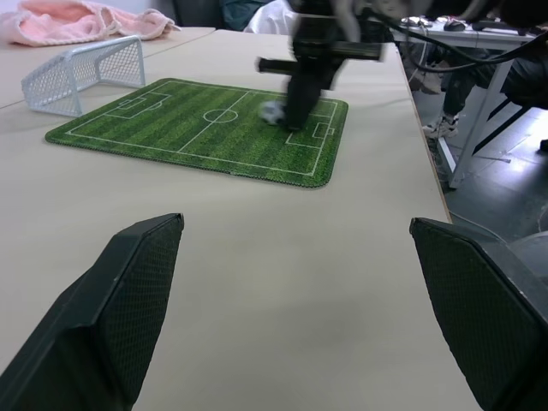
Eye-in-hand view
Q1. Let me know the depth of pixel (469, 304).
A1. roughly 72 mm

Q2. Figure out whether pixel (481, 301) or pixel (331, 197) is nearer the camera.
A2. pixel (481, 301)

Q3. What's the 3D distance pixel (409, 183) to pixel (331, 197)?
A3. roughly 60 mm

